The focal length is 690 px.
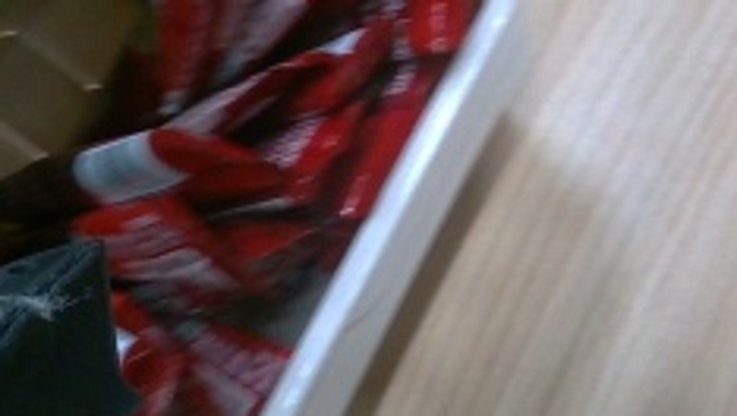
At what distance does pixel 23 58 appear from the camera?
0.214 meters

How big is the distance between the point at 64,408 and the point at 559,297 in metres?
0.133

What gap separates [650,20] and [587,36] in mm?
18

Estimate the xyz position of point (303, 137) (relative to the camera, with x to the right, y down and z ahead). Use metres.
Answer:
(-0.013, -0.014, 0.137)

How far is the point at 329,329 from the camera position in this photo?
13.1 centimetres

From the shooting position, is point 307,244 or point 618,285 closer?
point 307,244

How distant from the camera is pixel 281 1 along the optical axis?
0.462ft

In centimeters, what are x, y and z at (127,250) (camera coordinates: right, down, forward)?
(-4.7, 0.8, 13.5)

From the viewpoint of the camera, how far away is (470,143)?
5.97 inches

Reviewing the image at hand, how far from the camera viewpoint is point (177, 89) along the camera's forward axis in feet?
0.464

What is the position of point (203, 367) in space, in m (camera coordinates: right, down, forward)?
(-0.033, 0.032, 0.135)

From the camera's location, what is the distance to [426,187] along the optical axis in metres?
0.142

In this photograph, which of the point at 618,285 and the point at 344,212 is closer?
the point at 344,212

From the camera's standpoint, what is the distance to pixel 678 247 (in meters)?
0.171

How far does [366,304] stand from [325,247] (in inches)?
0.63

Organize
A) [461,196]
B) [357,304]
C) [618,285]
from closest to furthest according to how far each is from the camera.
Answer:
[357,304] < [618,285] < [461,196]

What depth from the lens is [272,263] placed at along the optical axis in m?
0.137

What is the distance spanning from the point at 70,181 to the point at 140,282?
0.95 inches

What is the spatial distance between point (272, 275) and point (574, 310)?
0.273 feet

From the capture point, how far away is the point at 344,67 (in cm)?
13.8

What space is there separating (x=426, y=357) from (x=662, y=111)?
3.73 inches

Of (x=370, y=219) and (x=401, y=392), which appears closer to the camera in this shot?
(x=370, y=219)

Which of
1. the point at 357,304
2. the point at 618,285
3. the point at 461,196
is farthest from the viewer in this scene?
the point at 461,196
